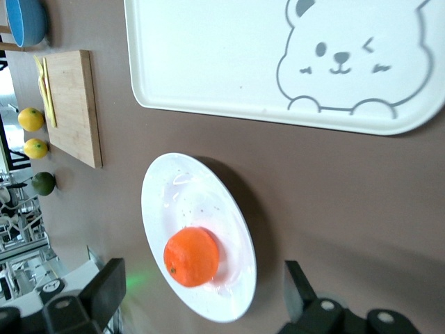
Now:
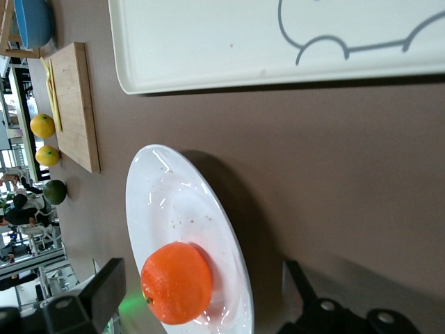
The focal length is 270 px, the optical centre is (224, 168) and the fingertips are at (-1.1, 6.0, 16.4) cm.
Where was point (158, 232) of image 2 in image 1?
[169, 219]
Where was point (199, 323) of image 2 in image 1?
[207, 287]
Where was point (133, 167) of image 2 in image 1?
[151, 168]
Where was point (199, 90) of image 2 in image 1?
[212, 115]
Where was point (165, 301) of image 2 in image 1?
[187, 270]
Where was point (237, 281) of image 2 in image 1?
[240, 253]
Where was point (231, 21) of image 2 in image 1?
[241, 71]
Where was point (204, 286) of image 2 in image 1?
[214, 258]
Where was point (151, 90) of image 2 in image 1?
[166, 108]
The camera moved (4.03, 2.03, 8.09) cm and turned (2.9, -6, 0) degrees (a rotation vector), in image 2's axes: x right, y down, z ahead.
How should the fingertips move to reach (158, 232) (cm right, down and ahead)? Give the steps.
Same point in image 1: (169, 219)
Lens distortion: small
Without the rotation = (169, 219) rotated by (-2.9, 6, 0) degrees = (198, 232)
Shift in x = 198 - 158 = 40 px
Pixels from centre = 198 - 224 = -26 px
Depth = (focal length * move right - pixels from centre * move ahead) / shift = (270 * 4.03 - (-26) * 8.09) / 40 = (1088.1 - (-210.34)) / 40 = 1298.44 / 40 = 32.5 cm
Right of the camera = (x - centre x) * depth / focal length = (158 - 224) * 32.5 / 270 = -7.9 cm
Down from the camera = (y - centre y) * depth / focal length = (232 - 168) * 32.5 / 270 = 7.7 cm
Offset = (right, down, depth) - fingertips = (-7.9, 7.7, 32.5) - (-1.1, 6.0, 16.4) = (-6.8, 1.7, 16.1) cm
Would closing now pinch that exact spot? no
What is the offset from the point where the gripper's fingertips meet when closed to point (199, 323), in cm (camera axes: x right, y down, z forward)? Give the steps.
Same point in image 1: (207, 287)
Lens distortion: small
Without the rotation = (207, 287) rotated by (-2.9, 6, 0) degrees = (235, 304)
Shift in x = 235 - 199 = 36 px
Pixels from centre = 235 - 224 = 11 px
Depth = (focal length * move right - pixels from centre * move ahead) / shift = (270 * 4.03 - 11 * 8.09) / 36 = (1088.1 - 88.99) / 36 = 999.11 / 36 = 27.8 cm
Right of the camera = (x - centre x) * depth / focal length = (199 - 224) * 27.8 / 270 = -2.6 cm
Down from the camera = (y - centre y) * depth / focal length = (323 - 168) * 27.8 / 270 = 16.0 cm
Offset = (right, down, depth) - fingertips = (-2.6, 16.0, 27.8) - (-1.1, 6.0, 16.4) = (-1.5, 10.0, 11.4) cm
Would closing now pinch that exact spot? no
